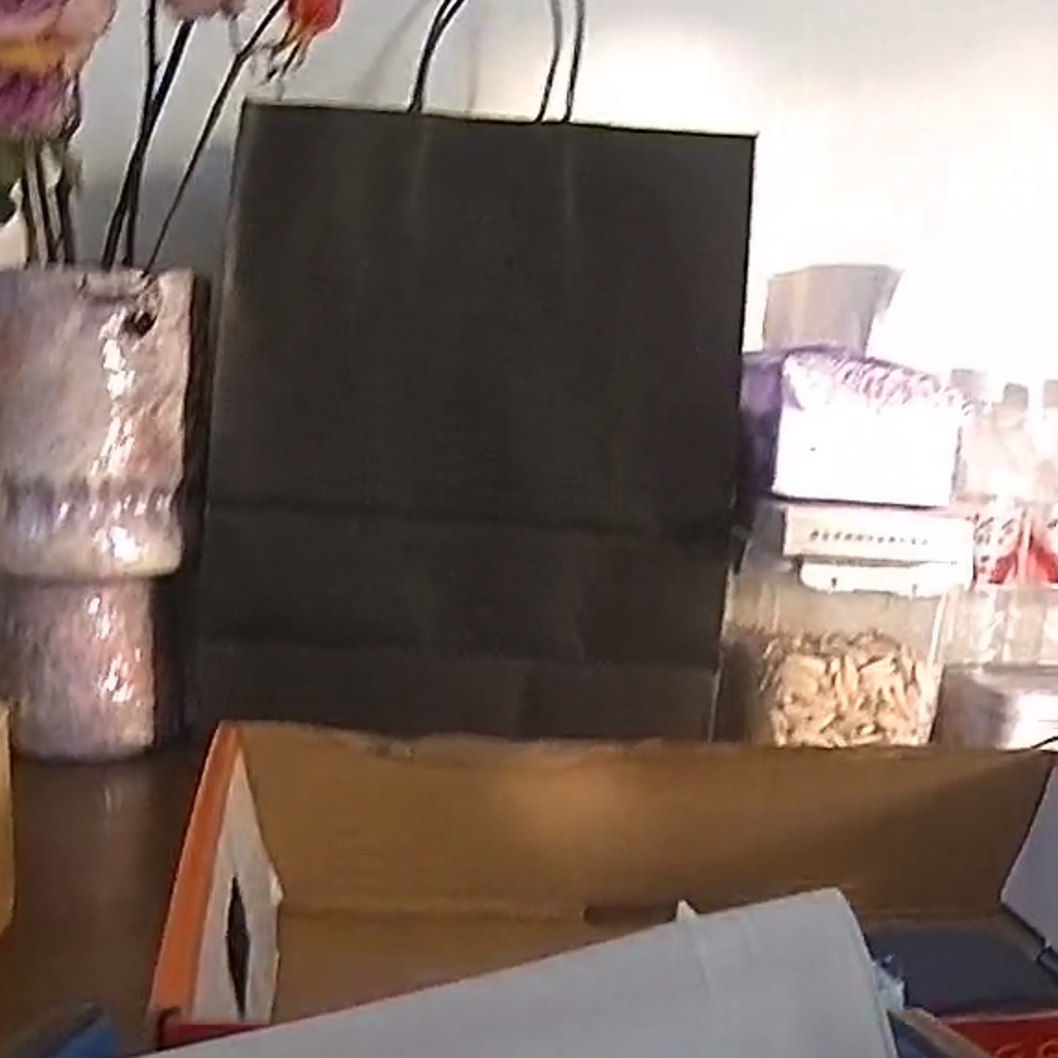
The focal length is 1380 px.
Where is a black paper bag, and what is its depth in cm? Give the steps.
Pixel: (480, 329)
Edges: (209, 409), (733, 443)
Span in the image = sqrt((733 - 209)^2 + (443 - 409)^2) = 525 px
Real span: about 24.9 cm
Distance from the camera = focal length * real span / span in the image = 1380 * 24.9 / 525 = 65.5 cm
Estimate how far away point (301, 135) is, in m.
0.62
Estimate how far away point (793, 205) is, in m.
0.74
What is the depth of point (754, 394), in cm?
64.3
